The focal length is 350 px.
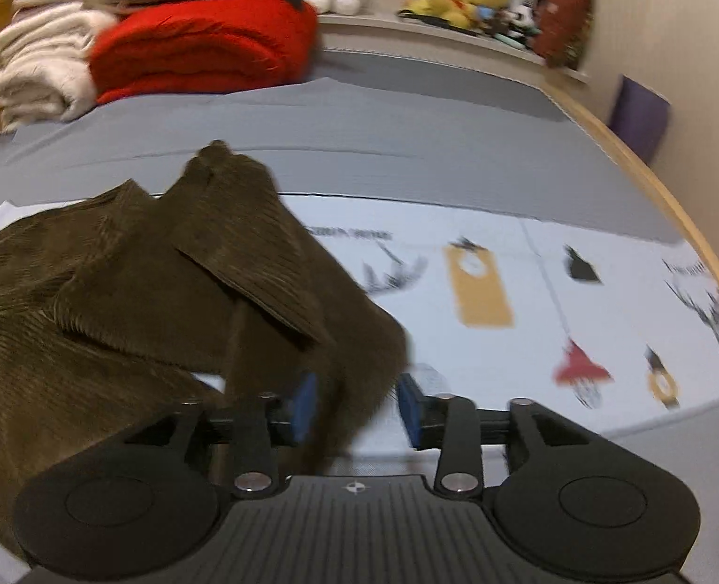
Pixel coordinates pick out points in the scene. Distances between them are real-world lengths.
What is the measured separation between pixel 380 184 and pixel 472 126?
34.1cm

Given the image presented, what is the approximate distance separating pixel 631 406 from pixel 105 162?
86.7 cm

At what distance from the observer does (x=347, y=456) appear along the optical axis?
0.793 feet

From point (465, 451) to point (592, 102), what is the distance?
1498 mm

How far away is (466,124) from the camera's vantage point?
65.5 cm

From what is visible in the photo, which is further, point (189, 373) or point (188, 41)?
point (188, 41)

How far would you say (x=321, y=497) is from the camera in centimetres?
5.3

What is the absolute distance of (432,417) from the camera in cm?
9.1

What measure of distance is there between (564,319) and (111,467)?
40.3 cm

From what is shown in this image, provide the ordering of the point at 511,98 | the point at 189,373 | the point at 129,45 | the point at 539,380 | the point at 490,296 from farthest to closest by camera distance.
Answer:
the point at 511,98, the point at 129,45, the point at 490,296, the point at 539,380, the point at 189,373

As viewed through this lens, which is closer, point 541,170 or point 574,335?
point 574,335

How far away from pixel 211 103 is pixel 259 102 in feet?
0.375

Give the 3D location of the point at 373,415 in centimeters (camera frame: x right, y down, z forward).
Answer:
(1.1, 9.6, 26.2)

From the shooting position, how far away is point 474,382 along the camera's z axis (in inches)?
11.40

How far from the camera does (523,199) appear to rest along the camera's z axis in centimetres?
48.8

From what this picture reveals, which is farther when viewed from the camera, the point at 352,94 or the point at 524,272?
the point at 352,94

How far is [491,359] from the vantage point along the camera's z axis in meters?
0.306

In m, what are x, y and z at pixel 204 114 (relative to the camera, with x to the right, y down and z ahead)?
(-0.316, -0.366, 0.605)

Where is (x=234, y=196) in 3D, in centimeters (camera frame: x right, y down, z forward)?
(-13.4, -10.3, 35.2)

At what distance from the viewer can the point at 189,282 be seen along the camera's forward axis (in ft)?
0.957

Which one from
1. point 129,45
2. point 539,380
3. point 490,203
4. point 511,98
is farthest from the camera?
point 511,98

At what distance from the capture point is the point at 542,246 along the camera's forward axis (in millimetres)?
420

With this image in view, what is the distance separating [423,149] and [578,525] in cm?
59.2
